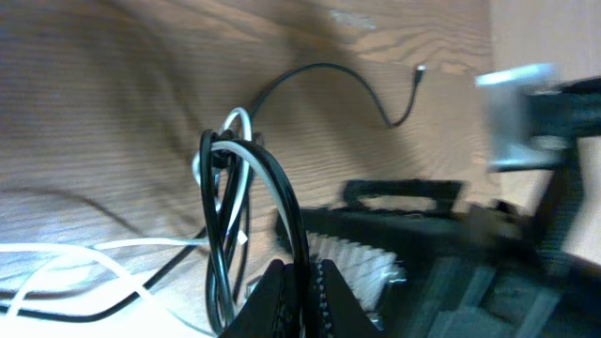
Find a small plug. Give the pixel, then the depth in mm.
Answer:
(419, 69), 483 mm

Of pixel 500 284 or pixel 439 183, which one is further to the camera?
pixel 439 183

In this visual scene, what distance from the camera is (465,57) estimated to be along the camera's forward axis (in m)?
0.61

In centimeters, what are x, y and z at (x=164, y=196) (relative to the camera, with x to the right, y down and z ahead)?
(-10.3, 2.0, 22.6)

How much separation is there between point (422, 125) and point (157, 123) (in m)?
0.40

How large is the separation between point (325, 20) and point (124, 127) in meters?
0.24

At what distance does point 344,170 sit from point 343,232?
0.25 meters

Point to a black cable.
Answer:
(281, 203)

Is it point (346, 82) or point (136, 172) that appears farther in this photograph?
point (346, 82)

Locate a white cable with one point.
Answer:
[246, 154]

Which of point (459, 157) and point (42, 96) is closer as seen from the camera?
point (42, 96)

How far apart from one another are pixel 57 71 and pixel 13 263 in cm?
11.5

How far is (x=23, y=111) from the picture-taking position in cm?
17.4

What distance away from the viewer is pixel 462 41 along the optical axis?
602mm

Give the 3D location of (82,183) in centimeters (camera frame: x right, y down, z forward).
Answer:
(-14.1, 0.9, 19.2)

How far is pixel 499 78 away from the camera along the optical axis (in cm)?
11.5

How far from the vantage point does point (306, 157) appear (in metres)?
0.32

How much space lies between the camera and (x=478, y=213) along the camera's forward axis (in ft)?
0.42

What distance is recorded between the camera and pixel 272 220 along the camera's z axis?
0.955 feet

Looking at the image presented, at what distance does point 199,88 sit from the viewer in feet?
0.80
